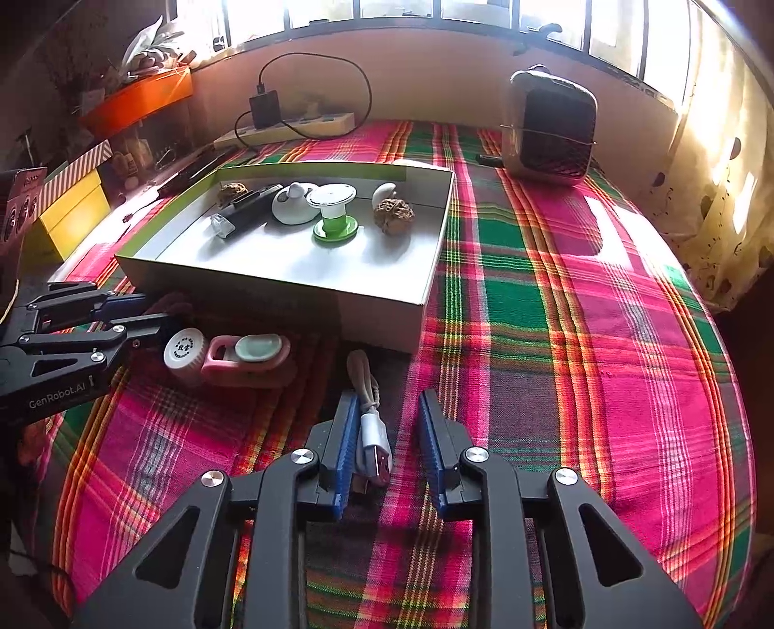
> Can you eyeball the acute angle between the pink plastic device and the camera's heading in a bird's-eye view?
Approx. 89 degrees
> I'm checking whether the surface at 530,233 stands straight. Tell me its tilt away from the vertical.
Approx. 90 degrees
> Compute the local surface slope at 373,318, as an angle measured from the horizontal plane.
Approx. 88 degrees
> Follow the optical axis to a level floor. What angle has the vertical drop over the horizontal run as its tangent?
Approx. 49 degrees
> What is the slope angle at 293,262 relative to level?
Approx. 1 degree
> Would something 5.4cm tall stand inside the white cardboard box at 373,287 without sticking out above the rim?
No
